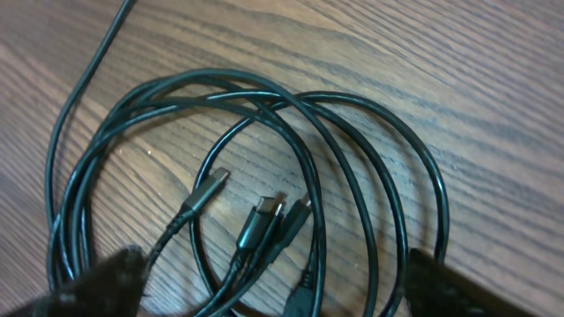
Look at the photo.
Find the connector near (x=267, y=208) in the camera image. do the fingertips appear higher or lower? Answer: lower
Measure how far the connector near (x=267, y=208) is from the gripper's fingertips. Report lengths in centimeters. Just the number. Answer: 5.3
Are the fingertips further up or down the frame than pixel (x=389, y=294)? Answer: up
